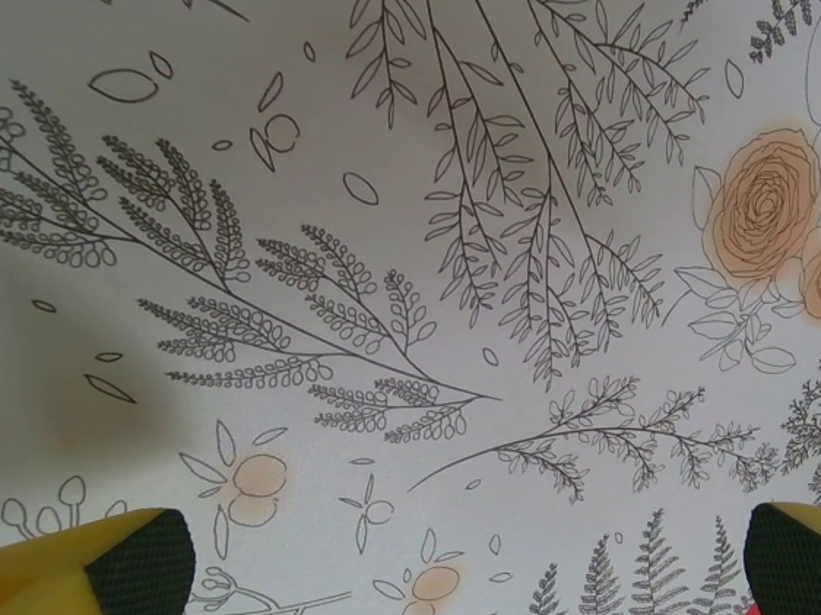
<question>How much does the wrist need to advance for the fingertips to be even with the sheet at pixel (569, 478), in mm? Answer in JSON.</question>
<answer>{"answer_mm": 49}</answer>
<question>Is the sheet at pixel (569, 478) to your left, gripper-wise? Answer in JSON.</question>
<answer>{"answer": false}</answer>
